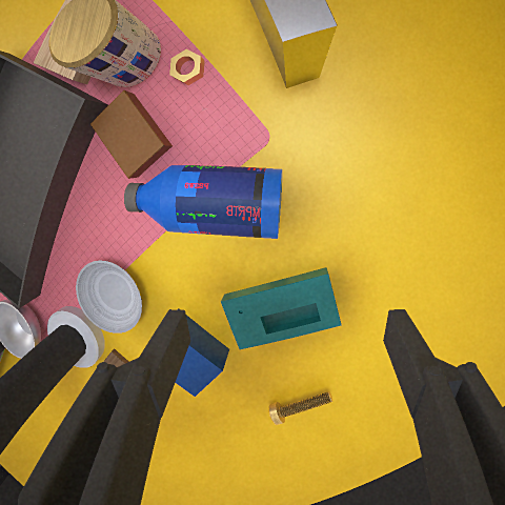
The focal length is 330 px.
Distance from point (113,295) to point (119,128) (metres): 0.201 metres
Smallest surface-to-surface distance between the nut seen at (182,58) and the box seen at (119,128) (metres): 0.046 metres
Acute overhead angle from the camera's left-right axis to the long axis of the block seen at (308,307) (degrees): 18°
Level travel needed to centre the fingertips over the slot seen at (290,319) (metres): 0.093 metres
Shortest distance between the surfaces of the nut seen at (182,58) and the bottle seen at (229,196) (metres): 0.087 metres
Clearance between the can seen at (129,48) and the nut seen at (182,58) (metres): 0.019 metres
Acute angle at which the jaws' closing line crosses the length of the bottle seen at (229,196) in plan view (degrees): 4°
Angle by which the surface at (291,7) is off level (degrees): 0°
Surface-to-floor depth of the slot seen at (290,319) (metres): 0.014 metres
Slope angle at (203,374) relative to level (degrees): 0°
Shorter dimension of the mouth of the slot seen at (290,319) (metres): 0.023 metres
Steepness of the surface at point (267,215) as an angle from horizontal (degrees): 11°
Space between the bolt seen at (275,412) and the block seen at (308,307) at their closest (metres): 0.095 metres
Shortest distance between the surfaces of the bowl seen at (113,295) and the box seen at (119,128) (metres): 0.098 metres
